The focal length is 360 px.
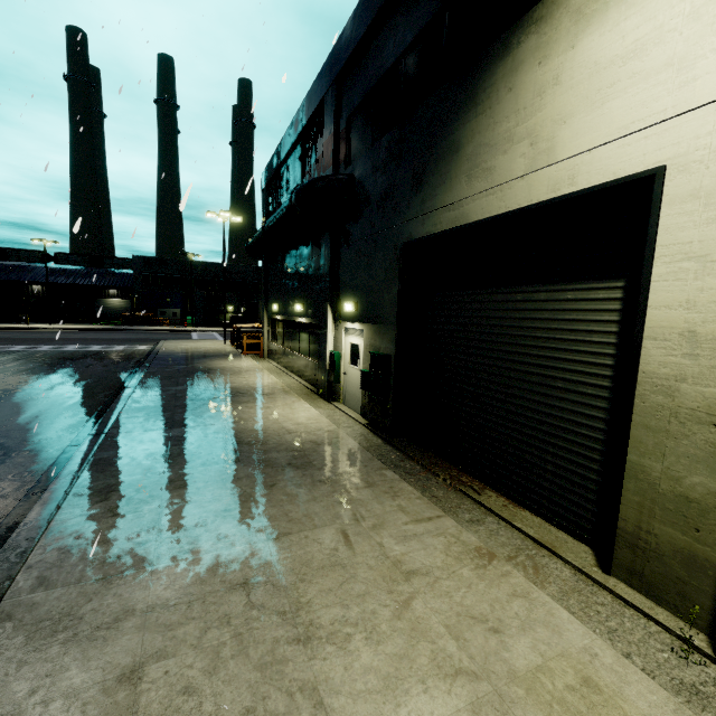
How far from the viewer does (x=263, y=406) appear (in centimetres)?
1063

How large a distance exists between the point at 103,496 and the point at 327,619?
13.3 feet

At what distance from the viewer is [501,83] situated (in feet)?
18.1

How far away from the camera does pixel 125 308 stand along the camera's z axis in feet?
193

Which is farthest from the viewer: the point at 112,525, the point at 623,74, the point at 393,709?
the point at 112,525

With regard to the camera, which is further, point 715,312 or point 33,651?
point 715,312

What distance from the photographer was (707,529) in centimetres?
340

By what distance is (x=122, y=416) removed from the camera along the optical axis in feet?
30.0

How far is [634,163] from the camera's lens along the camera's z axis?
3.90 metres

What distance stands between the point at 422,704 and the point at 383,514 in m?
2.53

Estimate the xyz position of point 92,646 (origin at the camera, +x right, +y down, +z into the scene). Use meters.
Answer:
(-2.23, 2.42, 3.00)

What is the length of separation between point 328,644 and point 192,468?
4283 millimetres

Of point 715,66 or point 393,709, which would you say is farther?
point 715,66

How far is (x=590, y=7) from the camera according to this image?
14.1 feet

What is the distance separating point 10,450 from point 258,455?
533cm

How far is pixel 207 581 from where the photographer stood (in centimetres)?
377

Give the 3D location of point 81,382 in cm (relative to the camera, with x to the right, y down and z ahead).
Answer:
(-1096, 95, 1416)

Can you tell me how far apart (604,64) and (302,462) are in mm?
7183

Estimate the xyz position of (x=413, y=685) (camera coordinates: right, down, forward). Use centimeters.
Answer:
(43, 255, 279)

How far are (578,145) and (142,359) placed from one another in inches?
856

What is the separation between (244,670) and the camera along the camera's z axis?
2.85m

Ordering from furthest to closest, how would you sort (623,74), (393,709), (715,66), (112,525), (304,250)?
(304,250) → (112,525) → (623,74) → (715,66) → (393,709)
